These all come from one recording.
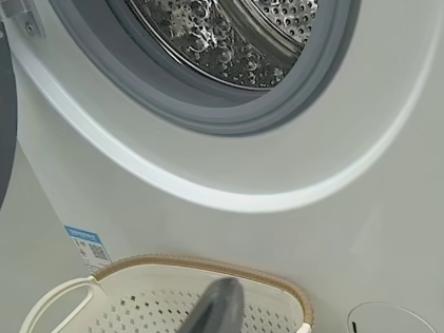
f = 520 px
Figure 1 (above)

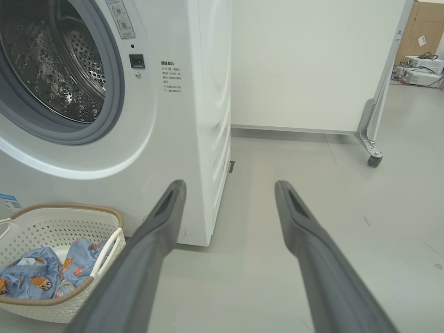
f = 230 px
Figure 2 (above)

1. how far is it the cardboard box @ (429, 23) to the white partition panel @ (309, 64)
2.531 m
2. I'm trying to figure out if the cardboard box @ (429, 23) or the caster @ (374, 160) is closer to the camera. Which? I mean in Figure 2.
The caster
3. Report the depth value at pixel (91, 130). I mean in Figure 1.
0.606 m
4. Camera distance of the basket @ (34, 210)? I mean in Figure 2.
0.525 m
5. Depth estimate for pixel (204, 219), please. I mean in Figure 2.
0.510 m
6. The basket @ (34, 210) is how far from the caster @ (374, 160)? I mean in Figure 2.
1.114 m
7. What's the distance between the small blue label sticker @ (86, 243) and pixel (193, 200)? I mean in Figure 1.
0.235 m
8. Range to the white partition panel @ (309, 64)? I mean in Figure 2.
0.872 m
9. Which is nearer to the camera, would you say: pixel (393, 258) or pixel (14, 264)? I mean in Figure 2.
Pixel (14, 264)
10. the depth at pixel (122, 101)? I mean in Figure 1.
0.571 m
